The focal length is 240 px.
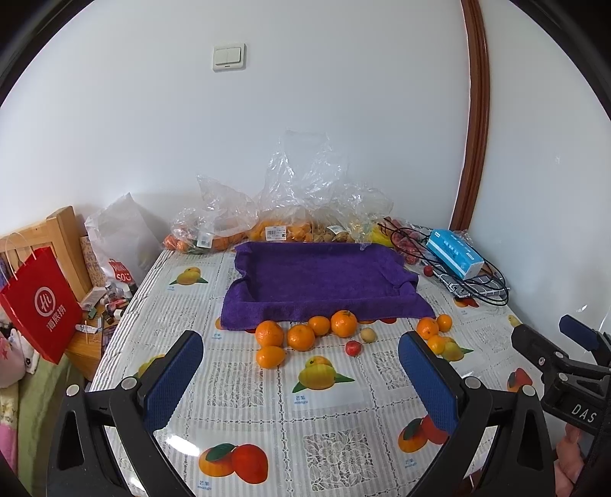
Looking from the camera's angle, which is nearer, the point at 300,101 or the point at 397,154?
the point at 300,101

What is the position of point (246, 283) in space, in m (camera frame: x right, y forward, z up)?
(-0.097, 0.411, -0.033)

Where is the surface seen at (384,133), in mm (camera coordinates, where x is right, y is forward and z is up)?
(243, 578, 382)

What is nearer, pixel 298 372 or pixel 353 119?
pixel 298 372

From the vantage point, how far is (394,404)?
0.846 ft

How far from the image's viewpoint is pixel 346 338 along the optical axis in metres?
0.363

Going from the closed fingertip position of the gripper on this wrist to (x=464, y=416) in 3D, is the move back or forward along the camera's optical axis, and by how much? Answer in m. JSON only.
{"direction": "back", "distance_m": 0.083}

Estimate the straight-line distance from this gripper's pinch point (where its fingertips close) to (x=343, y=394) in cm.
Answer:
20.6

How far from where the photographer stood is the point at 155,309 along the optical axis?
0.380 metres

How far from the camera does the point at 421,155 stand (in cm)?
61.5

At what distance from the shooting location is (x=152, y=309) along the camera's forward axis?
0.379 meters

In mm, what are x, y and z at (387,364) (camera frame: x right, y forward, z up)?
(133, 320, -152)

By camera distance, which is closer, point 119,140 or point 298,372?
point 298,372

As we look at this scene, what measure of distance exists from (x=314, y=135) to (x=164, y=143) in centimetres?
43.3

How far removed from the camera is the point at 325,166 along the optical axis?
511mm

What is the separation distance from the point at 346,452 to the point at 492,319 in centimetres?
43.0

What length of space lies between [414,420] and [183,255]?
591mm

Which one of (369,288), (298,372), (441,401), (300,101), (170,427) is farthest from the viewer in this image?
(300,101)

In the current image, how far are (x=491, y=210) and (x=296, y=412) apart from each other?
31.23 inches

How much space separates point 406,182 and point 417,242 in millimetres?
214

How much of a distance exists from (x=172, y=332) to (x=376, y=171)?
2.187 feet

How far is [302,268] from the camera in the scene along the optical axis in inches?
20.30

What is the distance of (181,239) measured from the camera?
0.510m

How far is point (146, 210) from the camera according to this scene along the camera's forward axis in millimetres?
630

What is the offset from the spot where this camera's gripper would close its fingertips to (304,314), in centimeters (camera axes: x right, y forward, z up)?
(0.5, 24.7, -4.5)

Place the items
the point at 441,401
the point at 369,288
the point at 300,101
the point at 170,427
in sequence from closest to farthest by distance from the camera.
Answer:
1. the point at 441,401
2. the point at 170,427
3. the point at 369,288
4. the point at 300,101

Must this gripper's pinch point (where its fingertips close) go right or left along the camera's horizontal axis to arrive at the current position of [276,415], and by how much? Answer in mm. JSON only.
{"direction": "left", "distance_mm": 31}
